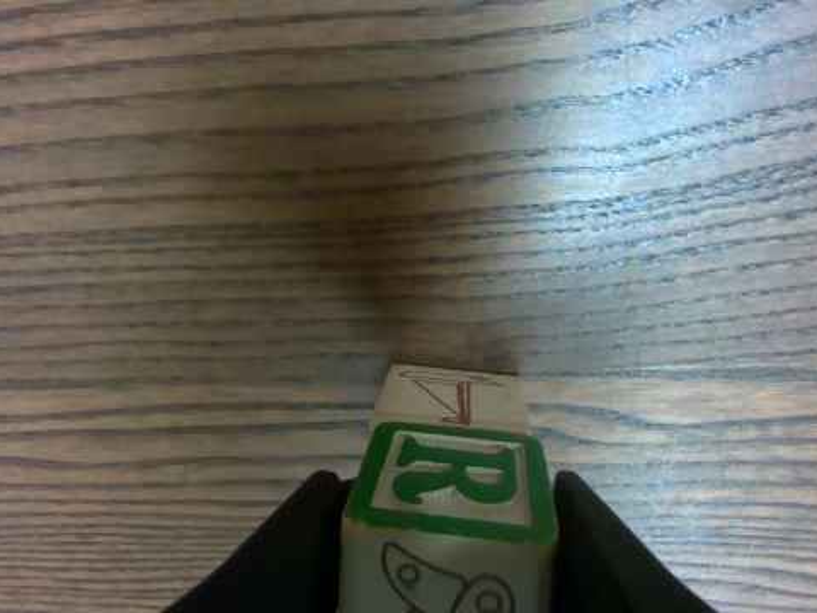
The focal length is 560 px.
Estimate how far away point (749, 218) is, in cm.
11.6
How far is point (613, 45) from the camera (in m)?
0.109
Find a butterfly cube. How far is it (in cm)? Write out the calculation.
Pixel: (450, 525)
Edges: (342, 517), (554, 517)
Size in the image = 554 − 342 = 212 px
Actual size ≈ 3.0 cm
Depth = focal length × actual size / size in the image = 560 × 3.0 / 212 = 7.9 cm
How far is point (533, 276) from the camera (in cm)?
12.3
